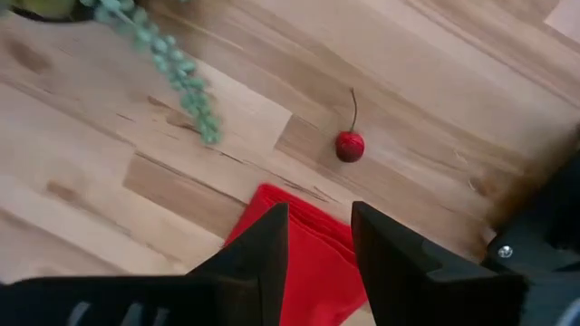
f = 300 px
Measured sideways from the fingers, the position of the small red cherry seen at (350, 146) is 28 millimetres right.
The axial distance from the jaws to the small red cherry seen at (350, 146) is 105 millimetres.
